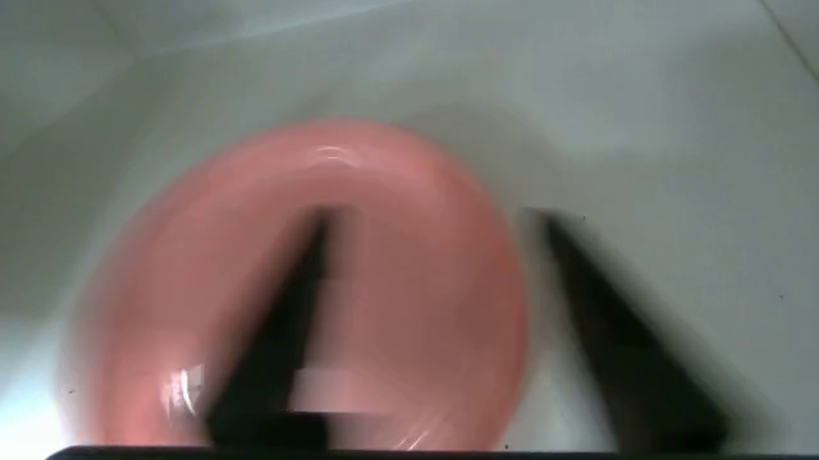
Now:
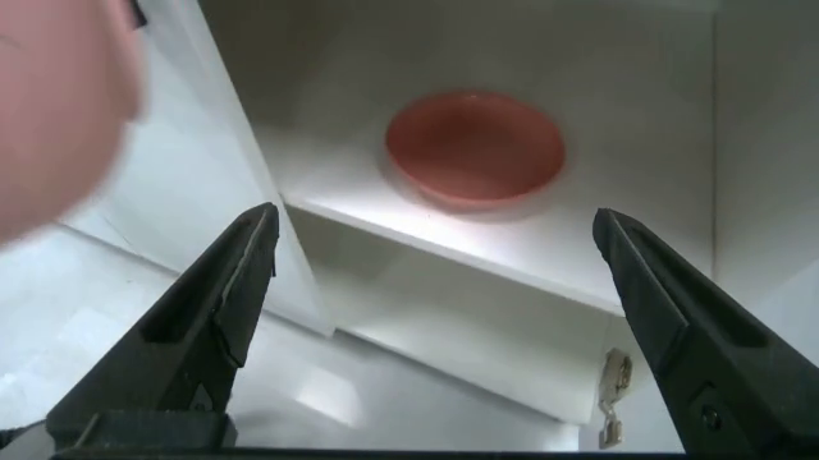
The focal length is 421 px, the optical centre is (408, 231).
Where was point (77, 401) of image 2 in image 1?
on the gripper
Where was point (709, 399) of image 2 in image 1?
on the gripper
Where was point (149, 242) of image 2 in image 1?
out of view
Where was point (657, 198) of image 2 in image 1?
[775, 299]
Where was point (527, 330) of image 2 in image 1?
out of view
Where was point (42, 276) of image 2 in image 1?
out of view
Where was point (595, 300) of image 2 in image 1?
out of view
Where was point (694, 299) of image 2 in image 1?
on the gripper
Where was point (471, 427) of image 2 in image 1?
out of view
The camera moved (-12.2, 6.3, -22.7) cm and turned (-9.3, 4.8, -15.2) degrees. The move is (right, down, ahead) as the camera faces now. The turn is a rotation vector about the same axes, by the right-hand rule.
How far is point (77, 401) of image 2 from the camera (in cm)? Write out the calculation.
In image 1: it moves with the camera, so can't triangulate
Estimated depth ≈ 6.4 cm
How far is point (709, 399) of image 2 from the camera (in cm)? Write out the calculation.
In image 1: it moves with the camera, so can't triangulate
Estimated depth ≈ 7.7 cm
